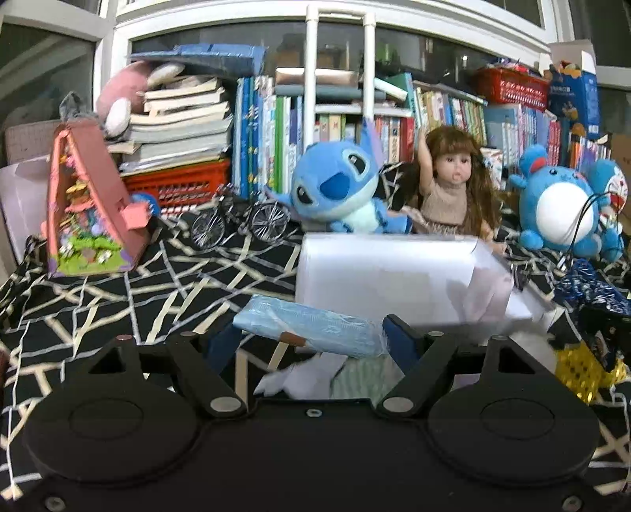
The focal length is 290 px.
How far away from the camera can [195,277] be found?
38.4 cm

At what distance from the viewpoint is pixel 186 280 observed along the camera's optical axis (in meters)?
0.374

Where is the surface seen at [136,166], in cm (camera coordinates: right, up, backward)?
(-31.7, 14.7, -44.3)

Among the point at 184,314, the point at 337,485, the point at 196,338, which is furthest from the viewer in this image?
the point at 184,314

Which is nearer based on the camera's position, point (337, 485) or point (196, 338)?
point (337, 485)

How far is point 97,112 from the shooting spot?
1.386ft

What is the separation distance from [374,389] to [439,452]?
15.5cm

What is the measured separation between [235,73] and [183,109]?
11.4cm

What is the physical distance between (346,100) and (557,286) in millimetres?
508

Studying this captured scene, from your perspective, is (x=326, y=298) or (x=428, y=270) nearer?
(x=326, y=298)

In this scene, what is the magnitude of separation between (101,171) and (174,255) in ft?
0.621

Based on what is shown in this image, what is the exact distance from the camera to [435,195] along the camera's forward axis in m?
0.501

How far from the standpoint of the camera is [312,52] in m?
0.455

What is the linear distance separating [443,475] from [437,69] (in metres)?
0.975

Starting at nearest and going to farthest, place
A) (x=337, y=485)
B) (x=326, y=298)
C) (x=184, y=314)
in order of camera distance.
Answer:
1. (x=337, y=485)
2. (x=184, y=314)
3. (x=326, y=298)

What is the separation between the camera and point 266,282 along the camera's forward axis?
38.1cm

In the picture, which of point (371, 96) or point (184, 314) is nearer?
point (184, 314)

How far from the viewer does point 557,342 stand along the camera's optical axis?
24.5 centimetres

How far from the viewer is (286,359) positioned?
253 millimetres

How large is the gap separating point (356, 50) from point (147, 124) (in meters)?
0.594

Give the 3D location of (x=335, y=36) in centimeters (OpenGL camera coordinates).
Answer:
(6.1, 58.9, -66.0)

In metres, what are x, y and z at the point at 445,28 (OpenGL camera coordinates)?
(0.365, 0.613, -0.585)

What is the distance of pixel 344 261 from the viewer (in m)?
0.428
